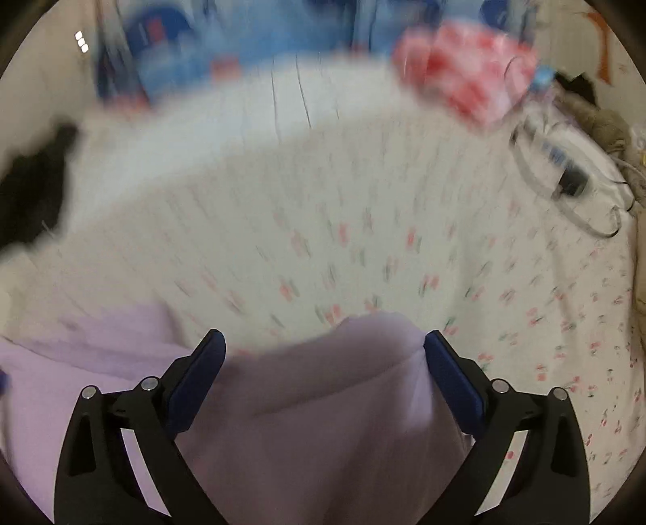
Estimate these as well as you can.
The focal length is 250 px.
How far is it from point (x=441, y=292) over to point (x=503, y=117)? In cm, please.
Roughly 42.5cm in a straight line.
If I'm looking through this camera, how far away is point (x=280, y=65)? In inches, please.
About 21.4in.
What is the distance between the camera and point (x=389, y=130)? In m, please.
Close to 0.316m.
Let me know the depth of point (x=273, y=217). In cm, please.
I'd say 23.5cm.
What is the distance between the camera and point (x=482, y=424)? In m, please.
Roughly 0.053m.
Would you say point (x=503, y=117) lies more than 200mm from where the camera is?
Yep.
